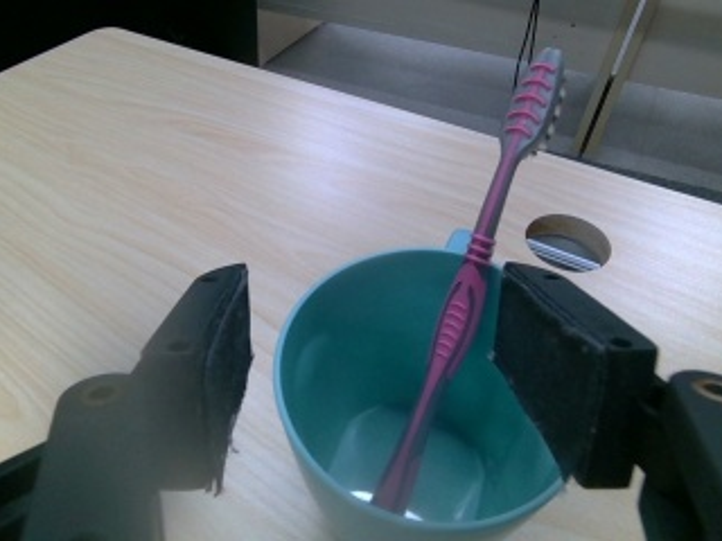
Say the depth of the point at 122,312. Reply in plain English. Looks like 10.8 in.
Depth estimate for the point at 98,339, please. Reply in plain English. I'd estimate 10.3 in.
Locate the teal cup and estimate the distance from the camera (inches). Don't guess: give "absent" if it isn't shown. 461,458, 8.5 in
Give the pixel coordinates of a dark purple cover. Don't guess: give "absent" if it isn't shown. absent
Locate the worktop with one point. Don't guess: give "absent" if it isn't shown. 80,179
